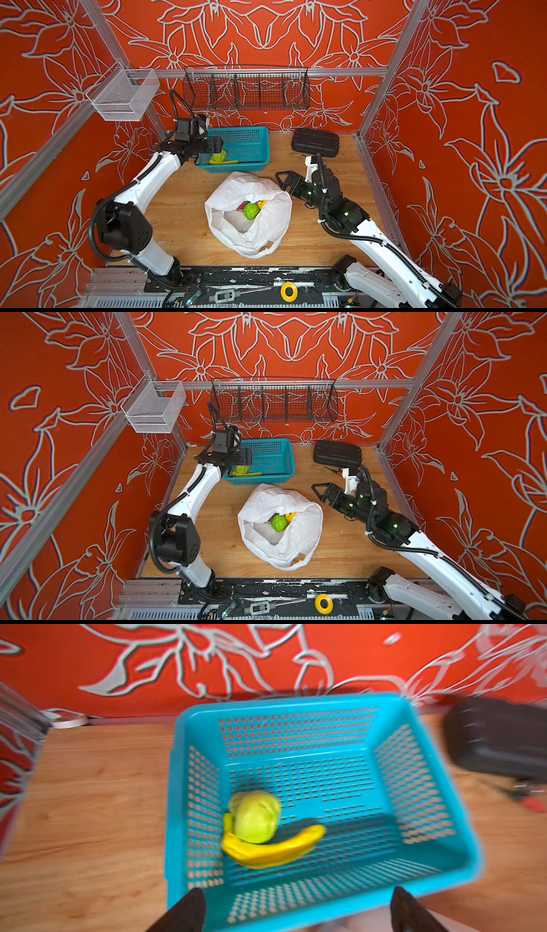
**Question:** With 330 mm more along my pointing direction, would I still be short of the pale green fruit @ (255, 817)? Answer yes or no.
**Answer:** No

**Question:** Sideways adjustment for the banana @ (274, 850)?
**Answer:** Left by 27 mm

**Question:** gripper to the pale green fruit @ (255, 817): go left or go right?
**Answer:** Left

**Question:** If the hand keeps moving straight where it points, how far until the fingertips are level with the banana @ (274, 850)?
**Answer:** 156 mm

